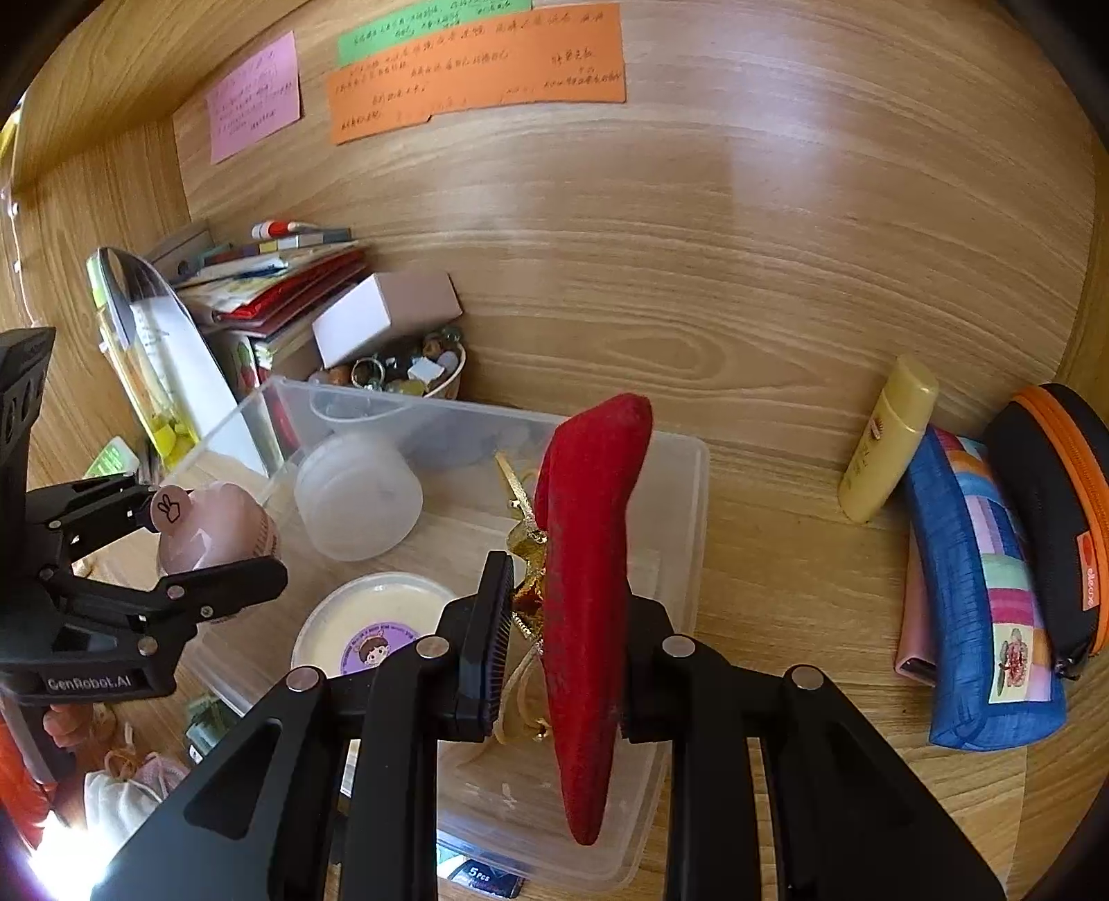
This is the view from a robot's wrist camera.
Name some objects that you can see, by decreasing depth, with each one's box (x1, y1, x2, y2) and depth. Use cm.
- white box: [313, 270, 462, 367], 21.5 cm
- round white lidded container: [294, 430, 423, 561], 18.7 cm
- yellow bottle: [838, 355, 938, 523], 16.4 cm
- clear plastic bin: [173, 378, 708, 891], 12.6 cm
- round white lidded container: [290, 572, 455, 796], 12.4 cm

